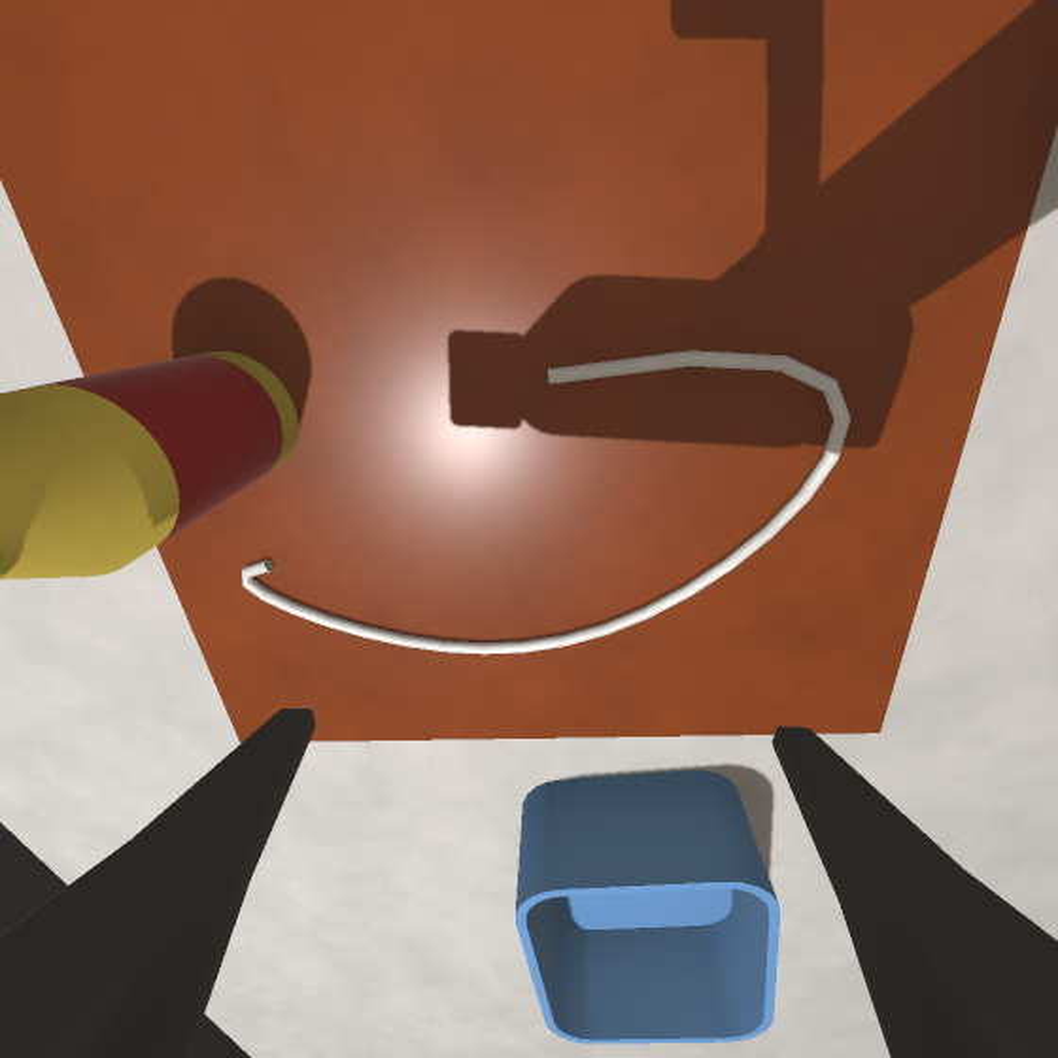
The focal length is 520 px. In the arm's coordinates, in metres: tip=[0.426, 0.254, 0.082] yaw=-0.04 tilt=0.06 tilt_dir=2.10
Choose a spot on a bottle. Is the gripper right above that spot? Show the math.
Bottle: at (131, 458)
Where the gripper would land: (550, 497)
Gap right in the picture: about -0.121 m
Gap up in the picture: about 0.044 m
Picture right, in the arm's axes = (cos(yaw), sin(yaw)) = (cos(-0.04), sin(-0.04)) = (0.999, -0.040)
Picture up, in the arm's axes = (-sin(yaw), cos(yaw)) = (0.040, 0.999)
Move = gap right * picture right + gap up * picture up = -0.121 * (0.999, -0.040) + 0.044 * (0.040, 0.999) = (-0.119, 0.049) m
Goal = tip + move = (0.426, 0.254) + (-0.119, 0.049) = (0.307, 0.303) m
Distance to move = sqrt((-0.119)^2 + 0.049^2) = 0.129 m
Lined up (within 0.02 m)? 0.129 >= 0.02, so no
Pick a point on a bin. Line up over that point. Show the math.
Bin: at (647, 939)
Where the gripper would land: (550, 497)
Gap right in the picture: about 0.090 m
Gap up in the picture: about -0.348 m
Picture right, in the arm's axes = (cos(yaw), sin(yaw)) = (cos(-0.04), sin(-0.04)) = (0.999, -0.040)
Picture up, in the arm's axes = (-sin(yaw), cos(yaw)) = (0.040, 0.999)
Move = gap right * picture right + gap up * picture up = 0.090 * (0.999, -0.040) + (-0.348) * (0.040, 0.999) = (0.076, -0.351) m
Goal = tip + move = (0.426, 0.254) + (0.076, -0.351) = (0.502, -0.097) m
Distance to move = sqrt(0.076^2 + (-0.351)^2) = 0.359 m
Lined up before moving (within 0.02 m)? 0.359 >= 0.02, so no
